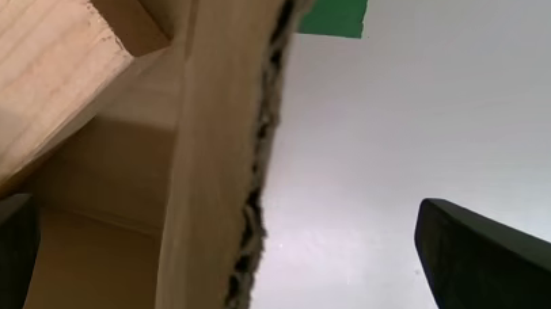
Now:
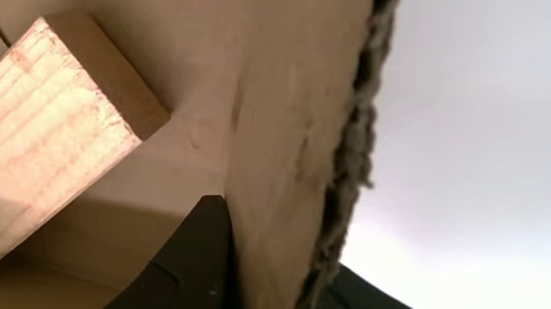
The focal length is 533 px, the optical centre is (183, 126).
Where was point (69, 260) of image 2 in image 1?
[72, 199]
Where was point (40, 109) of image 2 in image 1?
[33, 26]
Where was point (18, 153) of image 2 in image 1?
[13, 75]
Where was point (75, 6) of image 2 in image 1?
out of view
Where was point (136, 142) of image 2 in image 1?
[128, 58]
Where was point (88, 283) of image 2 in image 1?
[90, 222]
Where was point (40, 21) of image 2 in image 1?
out of view
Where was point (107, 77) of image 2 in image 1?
out of view
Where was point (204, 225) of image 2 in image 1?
on the gripper
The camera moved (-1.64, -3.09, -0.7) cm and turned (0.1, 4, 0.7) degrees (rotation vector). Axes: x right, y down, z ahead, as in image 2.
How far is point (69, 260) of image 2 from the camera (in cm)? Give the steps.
Match in image 1: (72, 199)
Lens distortion: small
Without the rotation = (72, 199) rotated by (-0.1, -4, -0.7) degrees = (33, 203)
Disparity in y = 203 - 260 = -57 px
Pixels from centre = 203 - 126 = 77 px
Depth = (focal length * move down - pixels from centre * move ahead) / disparity = (533 * (-3.09) - 77 * (-0.7)) / (-57) = (-1646.97 - (-53.9)) / (-57) = -1593.07 / (-57) = 27.9 cm
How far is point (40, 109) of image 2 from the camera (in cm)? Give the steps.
Match in image 1: (33, 26)
Lens distortion: small
Without the rotation = (33, 26) rotated by (-0.1, -4, -0.7) degrees = (-9, 27)
Disparity in y = 27 - 109 = -82 px
Pixels from centre = 27 - 126 = -99 px
Depth = (focal length * move down - pixels from centre * move ahead) / disparity = (533 * (-3.09) - (-99) * (-0.7)) / (-82) = (-1646.97 - 69.3) / (-82) = -1716.27 / (-82) = 20.9 cm
